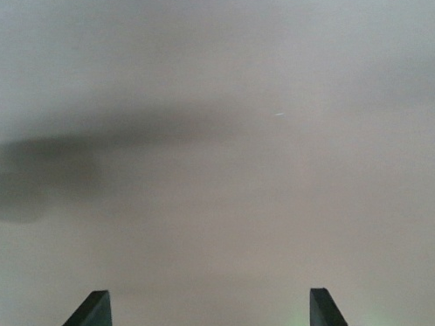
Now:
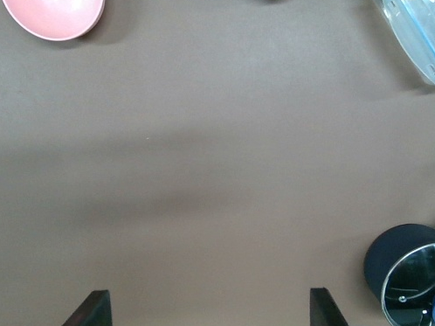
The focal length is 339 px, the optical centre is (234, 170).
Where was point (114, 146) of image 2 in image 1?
[228, 127]
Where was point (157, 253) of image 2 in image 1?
[279, 252]
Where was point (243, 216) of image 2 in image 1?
[403, 211]
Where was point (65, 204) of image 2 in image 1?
[159, 202]
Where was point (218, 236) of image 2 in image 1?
[363, 233]
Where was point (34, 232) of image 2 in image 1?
[121, 232]
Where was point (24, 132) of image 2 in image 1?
[92, 112]
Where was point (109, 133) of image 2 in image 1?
[220, 108]
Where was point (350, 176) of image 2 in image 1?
out of view
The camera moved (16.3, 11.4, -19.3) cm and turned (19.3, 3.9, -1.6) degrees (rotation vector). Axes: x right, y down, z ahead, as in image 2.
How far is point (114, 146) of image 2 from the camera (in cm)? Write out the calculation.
In image 1: (228, 127)
Lens distortion: small
With the camera's turn undone = (228, 127) rotated by (-19.3, -3.9, 1.6) degrees = (204, 242)
Shift in y = 242 - 146 = 96 px
Pixels from centre = 242 - 170 = 72 px
Depth = (focal length * move down - pixels from centre * move ahead) / shift = (339 * 11.4 - 72 * (-19.3)) / 96 = (3864.6 - (-1389.6)) / 96 = 5254.2 / 96 = 54.7 cm
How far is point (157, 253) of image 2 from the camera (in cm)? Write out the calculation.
In image 1: (279, 252)
Lens distortion: small
With the camera's turn undone = (279, 252) rotated by (-19.3, -3.9, 1.6) degrees = (256, 389)
Shift in y = 389 - 253 = 136 px
Pixels from centre = 389 - 170 = 219 px
Depth = (focal length * move down - pixels from centre * move ahead) / shift = (339 * 11.4 - 219 * (-19.3)) / 136 = (3864.6 - (-4226.7)) / 136 = 8091.3 / 136 = 59.5 cm
